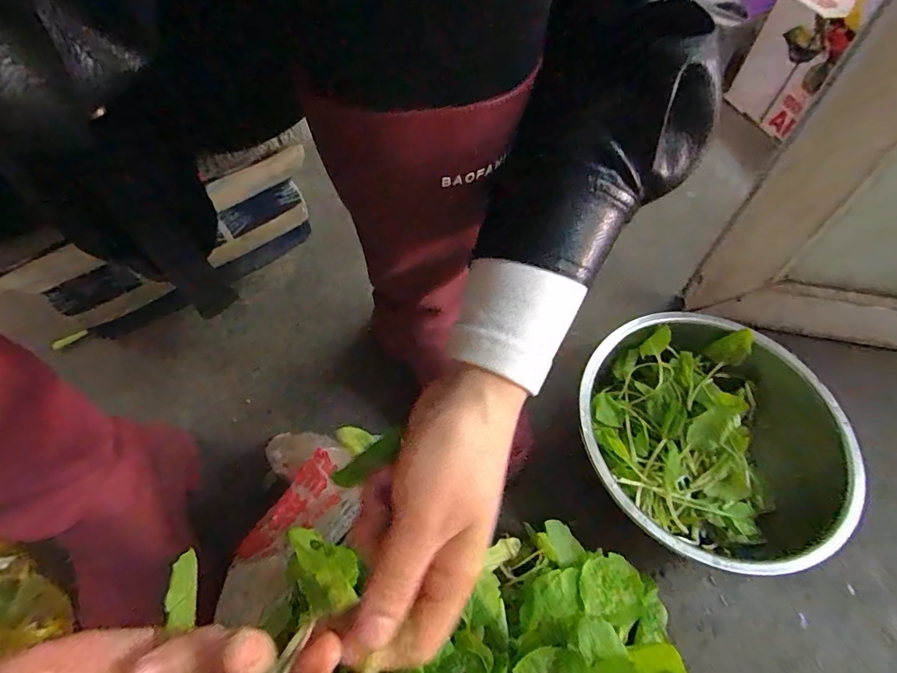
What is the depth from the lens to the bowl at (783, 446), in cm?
48.5
